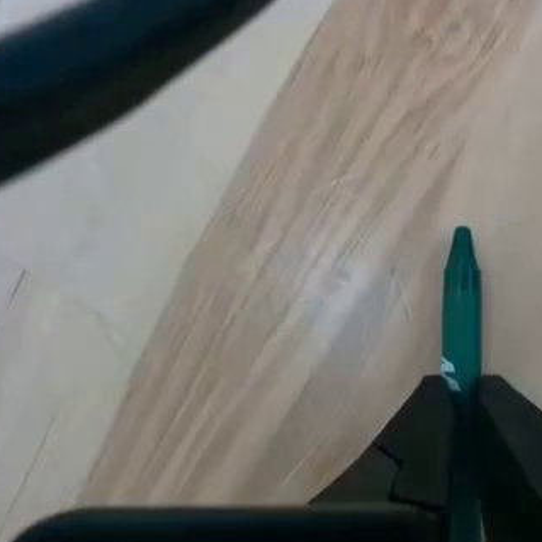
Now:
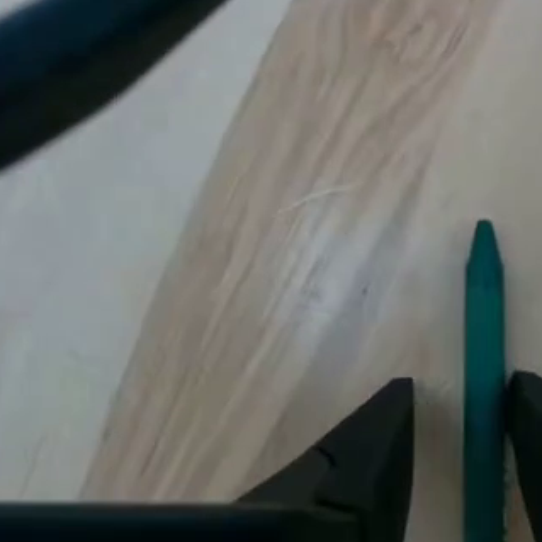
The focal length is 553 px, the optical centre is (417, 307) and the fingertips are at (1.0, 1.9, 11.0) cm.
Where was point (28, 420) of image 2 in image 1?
[50, 382]
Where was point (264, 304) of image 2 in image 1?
[293, 279]
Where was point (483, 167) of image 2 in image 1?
[510, 164]
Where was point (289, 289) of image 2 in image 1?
[319, 266]
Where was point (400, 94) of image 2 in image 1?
[436, 87]
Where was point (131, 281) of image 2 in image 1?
[164, 250]
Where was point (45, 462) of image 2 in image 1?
[63, 423]
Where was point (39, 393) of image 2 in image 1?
[64, 355]
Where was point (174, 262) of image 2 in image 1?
[207, 233]
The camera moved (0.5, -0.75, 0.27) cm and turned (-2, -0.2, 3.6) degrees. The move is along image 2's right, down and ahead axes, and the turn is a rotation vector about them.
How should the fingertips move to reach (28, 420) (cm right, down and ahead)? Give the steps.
In image 1: (50, 382)
Lens distortion: small
Without the rotation = (50, 382) rotated by (2, 0.2, -3.6) degrees = (59, 385)
Disparity in y = 385 - 420 = -35 px
Pixels from centre = 385 - 307 = 78 px
Depth = (focal length * move down - pixels from centre * move ahead) / disparity = (553 * (-0.75) - 78 * 0.27) / (-35) = (-414.75 - 21.06) / (-35) = -435.81 / (-35) = 12.5 cm
Right of the camera = (x - centre x) * depth / focal length = (28 - 417) * 12.5 / 553 = -8.8 cm
Down from the camera = (y - centre y) * depth / focal length = (420 - 307) * 12.5 / 553 = 2.6 cm
Offset = (right, down, depth) - fingertips = (-8.8, 2.6, 12.5) - (1.0, 1.9, 11.0) = (-9.8, 0.7, 1.5) cm
Is that point where the fingertips would close? no
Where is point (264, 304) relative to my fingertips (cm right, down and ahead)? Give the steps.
In image 1: (293, 279)
Lens distortion: small
Without the rotation = (293, 279) rotated by (2, 0.2, -3.6) degrees = (293, 267)
Disparity in y = 267 - 304 = -37 px
Pixels from centre = 267 - 307 = -40 px
Depth = (focal length * move down - pixels from centre * move ahead) / disparity = (553 * (-0.75) - (-40) * 0.27) / (-37) = (-414.75 - (-10.8)) / (-37) = -403.95 / (-37) = 10.9 cm
Right of the camera = (x - centre x) * depth / focal length = (264 - 417) * 10.9 / 553 = -3.0 cm
Down from the camera = (y - centre y) * depth / focal length = (304 - 307) * 10.9 / 553 = -0.1 cm
Offset = (right, down, depth) - fingertips = (-3.0, -0.1, 10.9) - (1.0, 1.9, 11.0) = (-4.0, -2.0, -0.1) cm
Is that point where the fingertips would close? no
